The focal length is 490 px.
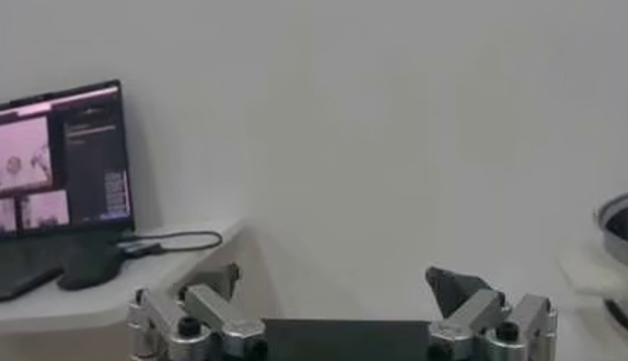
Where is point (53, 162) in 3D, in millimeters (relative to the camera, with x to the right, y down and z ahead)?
(-449, -32, 829)

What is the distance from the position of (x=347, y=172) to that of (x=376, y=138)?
0.069 m

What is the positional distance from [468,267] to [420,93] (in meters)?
0.268

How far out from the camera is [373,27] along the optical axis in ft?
2.359

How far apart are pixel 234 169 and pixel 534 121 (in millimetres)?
462

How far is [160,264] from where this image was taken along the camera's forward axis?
0.592 meters

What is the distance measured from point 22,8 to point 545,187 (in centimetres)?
93.1

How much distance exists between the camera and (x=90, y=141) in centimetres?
81.4

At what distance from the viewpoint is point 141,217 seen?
33.11 inches

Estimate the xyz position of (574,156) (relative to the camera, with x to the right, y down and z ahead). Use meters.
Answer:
(0.365, -0.034, 0.673)

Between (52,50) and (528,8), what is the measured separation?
79.3cm

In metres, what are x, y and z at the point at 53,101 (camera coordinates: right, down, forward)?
(-0.453, -0.137, 0.834)

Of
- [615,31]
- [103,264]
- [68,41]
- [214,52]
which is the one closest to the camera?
[103,264]

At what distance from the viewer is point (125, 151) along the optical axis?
0.799m

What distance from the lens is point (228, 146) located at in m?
0.792

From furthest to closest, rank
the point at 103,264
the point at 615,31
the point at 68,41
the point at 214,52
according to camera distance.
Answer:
the point at 68,41 → the point at 214,52 → the point at 615,31 → the point at 103,264

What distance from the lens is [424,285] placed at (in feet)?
2.429

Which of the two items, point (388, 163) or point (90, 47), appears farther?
point (90, 47)

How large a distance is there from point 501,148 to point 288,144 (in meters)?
0.319

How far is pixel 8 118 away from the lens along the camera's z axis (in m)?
0.857

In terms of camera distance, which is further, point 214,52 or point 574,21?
point 214,52

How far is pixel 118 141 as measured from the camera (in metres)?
0.803

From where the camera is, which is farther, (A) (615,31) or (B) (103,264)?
(A) (615,31)
